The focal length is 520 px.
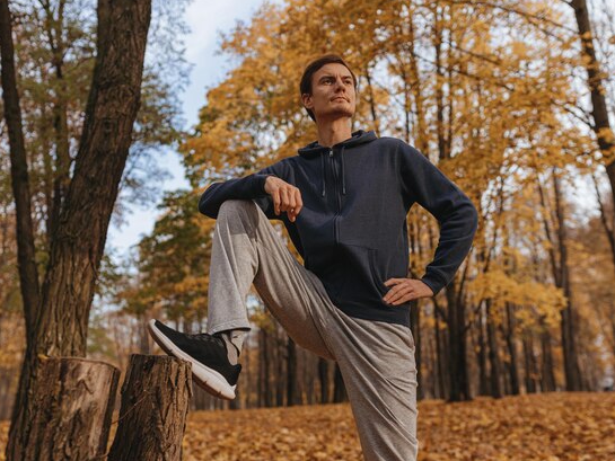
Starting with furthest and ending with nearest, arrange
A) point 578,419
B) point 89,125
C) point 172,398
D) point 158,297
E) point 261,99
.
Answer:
point 158,297, point 261,99, point 578,419, point 89,125, point 172,398

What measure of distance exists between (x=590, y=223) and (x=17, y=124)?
2553 centimetres

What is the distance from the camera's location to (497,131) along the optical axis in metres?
7.82

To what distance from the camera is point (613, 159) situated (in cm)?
726

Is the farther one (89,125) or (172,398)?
(89,125)

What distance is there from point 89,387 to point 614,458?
512 centimetres

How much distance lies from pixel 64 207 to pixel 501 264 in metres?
12.7

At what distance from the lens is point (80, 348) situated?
4.58 metres

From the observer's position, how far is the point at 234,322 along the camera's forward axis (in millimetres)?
2054

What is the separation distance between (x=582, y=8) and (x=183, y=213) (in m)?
12.7

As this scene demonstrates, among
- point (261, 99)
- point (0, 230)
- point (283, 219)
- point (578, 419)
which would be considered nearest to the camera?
point (283, 219)

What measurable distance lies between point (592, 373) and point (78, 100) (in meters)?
36.8

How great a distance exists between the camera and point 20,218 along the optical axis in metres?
5.54

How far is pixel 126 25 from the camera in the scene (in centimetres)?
488

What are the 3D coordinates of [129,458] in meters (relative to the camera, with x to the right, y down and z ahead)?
(-0.74, 0.94, 2.15)

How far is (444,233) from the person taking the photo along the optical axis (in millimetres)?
2407

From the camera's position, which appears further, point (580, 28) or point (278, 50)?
point (278, 50)

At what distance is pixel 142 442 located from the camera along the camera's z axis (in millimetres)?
2130

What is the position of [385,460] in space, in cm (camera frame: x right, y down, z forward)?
(33, 97, 220)

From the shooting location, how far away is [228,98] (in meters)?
12.9

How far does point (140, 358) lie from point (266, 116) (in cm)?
1143

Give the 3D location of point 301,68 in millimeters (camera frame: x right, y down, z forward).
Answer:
(-114, -3247, 10438)

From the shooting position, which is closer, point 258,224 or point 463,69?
point 258,224
